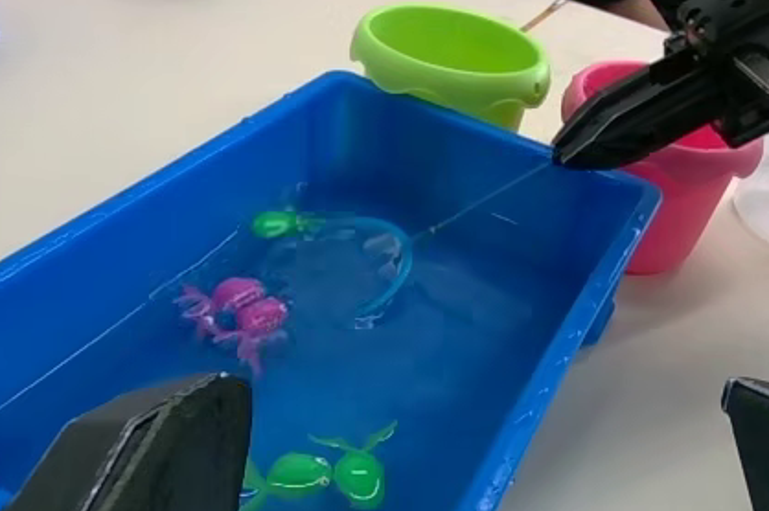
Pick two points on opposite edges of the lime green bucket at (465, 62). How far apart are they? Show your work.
True span: about 10.5 cm
Opposite edges: (358, 29), (547, 88)
Span in pixels = sqrt((547 - 358)^2 + (88 - 29)^2) = 198 px
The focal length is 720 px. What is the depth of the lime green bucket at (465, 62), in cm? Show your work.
Distance = focal length * true span / span in pixels = 720 * 10.5 / 198 = 38.2 cm
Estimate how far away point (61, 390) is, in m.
0.265
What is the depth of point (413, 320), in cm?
34.1
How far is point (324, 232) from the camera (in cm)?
37.8
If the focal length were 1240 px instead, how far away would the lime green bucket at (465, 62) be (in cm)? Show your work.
Distance = focal length * true span / span in pixels = 1240 * 10.5 / 198 = 65.8 cm
